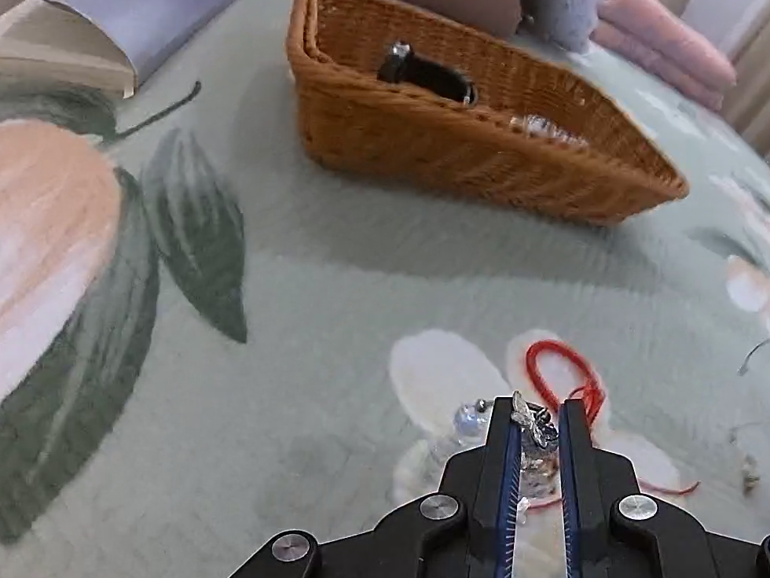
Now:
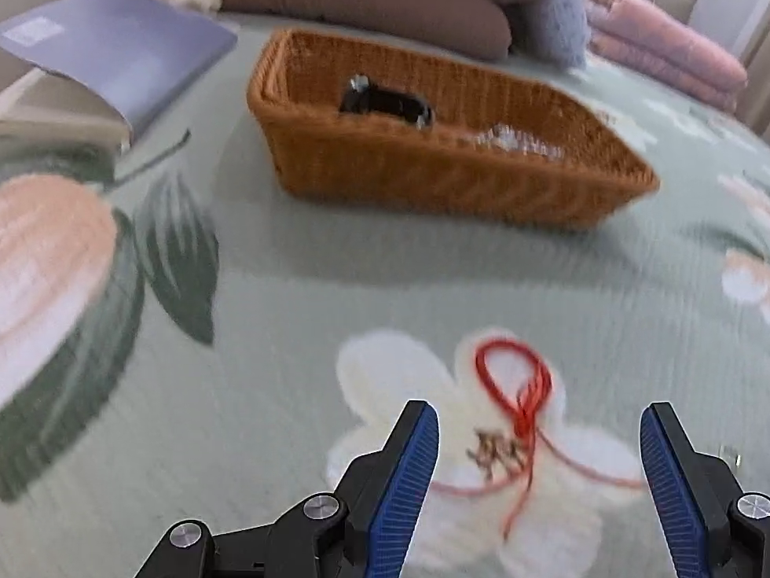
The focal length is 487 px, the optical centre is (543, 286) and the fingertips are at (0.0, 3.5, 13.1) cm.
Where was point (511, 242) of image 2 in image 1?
[546, 236]
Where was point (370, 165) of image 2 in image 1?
[416, 141]
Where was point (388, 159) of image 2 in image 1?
[436, 136]
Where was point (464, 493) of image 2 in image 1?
[532, 507]
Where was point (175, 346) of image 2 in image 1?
[201, 341]
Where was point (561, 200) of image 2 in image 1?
[595, 197]
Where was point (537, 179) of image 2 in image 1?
[580, 173]
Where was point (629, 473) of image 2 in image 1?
[671, 483]
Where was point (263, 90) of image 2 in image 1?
[306, 46]
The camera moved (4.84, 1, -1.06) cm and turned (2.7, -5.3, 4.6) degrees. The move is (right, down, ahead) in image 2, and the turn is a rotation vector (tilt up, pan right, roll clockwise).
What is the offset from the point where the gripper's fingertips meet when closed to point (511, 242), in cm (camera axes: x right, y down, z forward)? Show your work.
Same point in image 1: (546, 236)
Lens distortion: small
With the camera's turn undone = (546, 236) rotated by (-2.7, 5.3, -4.6) degrees = (588, 257)
Parallax in x = 588 - 511 = 77 px
Pixels from centre = 588 - 543 = 45 px
Depth = (focal length * move right - pixels from centre * move ahead) / parallax = (487 * 4.84 - 45 * (-1.06)) / 77 = (2357.08 - (-47.7)) / 77 = 2404.78 / 77 = 31.2 cm
Right of the camera = (x - centre x) * depth / focal length = (511 - 543) * 31.2 / 487 = -2.1 cm
Down from the camera = (y - centre y) * depth / focal length = (242 - 286) * 31.2 / 487 = -2.8 cm
From the fingertips = (right, down, depth) - fingertips = (-2.1, -2.8, 31.2) - (0.0, 3.5, 13.1) = (-2.1, -6.3, 18.1) cm
Between the fingers? no
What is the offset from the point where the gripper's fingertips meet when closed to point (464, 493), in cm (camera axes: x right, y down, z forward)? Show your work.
Same point in image 1: (532, 507)
Lens distortion: large, but it has little effect on this depth
With the camera's turn undone = (532, 507) rotated by (-2.7, 5.3, -4.6) degrees = (597, 535)
Parallax in x = 597 - 464 = 133 px
Pixels from centre = 597 - 543 = 54 px
Depth = (focal length * move right - pixels from centre * move ahead) / parallax = (487 * 4.84 - 54 * (-1.06)) / 133 = (2357.08 - (-57.24)) / 133 = 2414.32 / 133 = 18.2 cm
Right of the camera ≈ -3.2 cm
Down from the camera ≈ 8.4 cm
From the fingertips = (right, down, depth) - fingertips = (-3.2, 8.4, 18.2) - (0.0, 3.5, 13.1) = (-3.2, 4.9, 5.1) cm
Between the fingers? no
